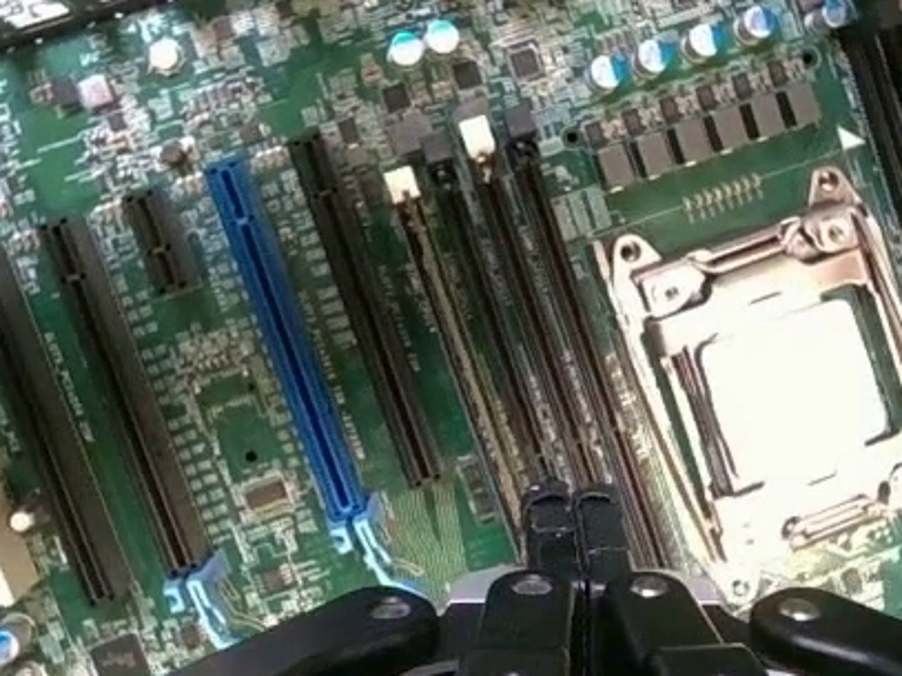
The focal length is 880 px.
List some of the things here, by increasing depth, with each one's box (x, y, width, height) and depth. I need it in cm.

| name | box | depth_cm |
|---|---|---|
| black PCIe slot | [40, 217, 168, 359] | 20.3 |
| black RAM slot | [122, 188, 80, 107] | 20.3 |
| blue PCIe slot | [206, 157, 162, 368] | 20.8 |
| black PCIe slot | [288, 131, 153, 357] | 20.9 |
| blue capacitor | [734, 4, 46, 43] | 21.8 |
| black PCIe slot | [470, 157, 135, 331] | 22.0 |
| black PCIe slot | [428, 160, 128, 323] | 22.0 |
| black PCIe slot | [397, 197, 126, 346] | 22.1 |
| black PCIe slot | [508, 135, 157, 432] | 22.2 |

